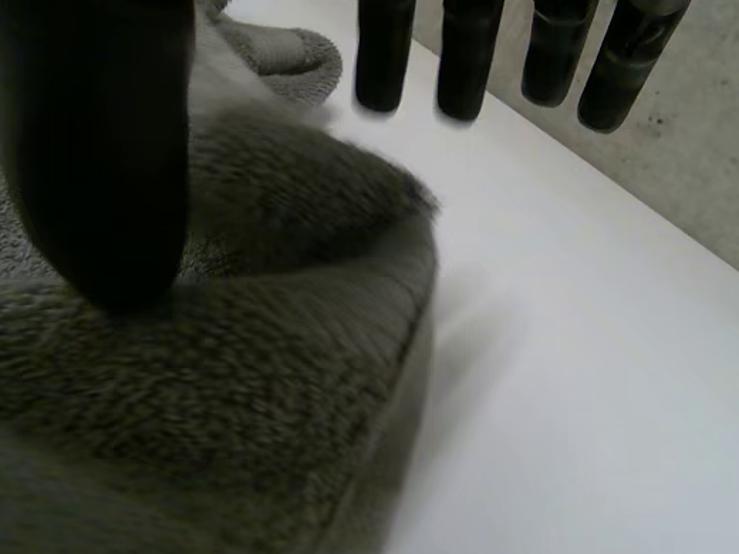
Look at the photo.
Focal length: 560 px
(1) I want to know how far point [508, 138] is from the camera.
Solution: 56.6 cm or so.
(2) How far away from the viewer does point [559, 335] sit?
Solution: Somewhere near 34.5 cm.
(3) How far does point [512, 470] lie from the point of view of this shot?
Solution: Around 25.8 cm.
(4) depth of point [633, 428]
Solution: 31.1 cm, roughly.
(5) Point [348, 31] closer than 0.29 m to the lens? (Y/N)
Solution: N.
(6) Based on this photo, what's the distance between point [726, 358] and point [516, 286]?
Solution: Close to 18.6 cm.
